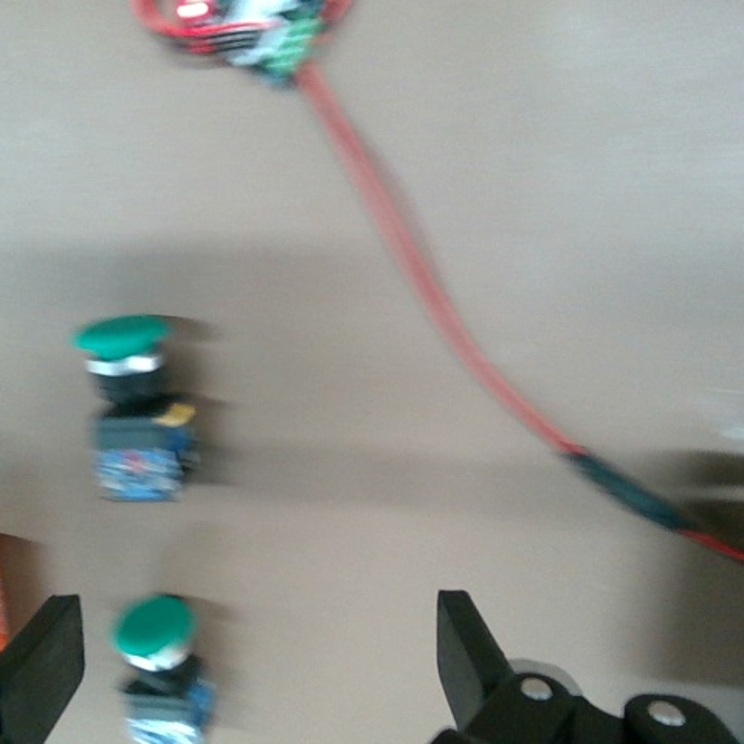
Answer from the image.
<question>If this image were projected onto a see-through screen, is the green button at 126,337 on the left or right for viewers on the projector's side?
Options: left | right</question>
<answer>left</answer>
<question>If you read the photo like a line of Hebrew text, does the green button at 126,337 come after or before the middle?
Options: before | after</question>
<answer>after</answer>
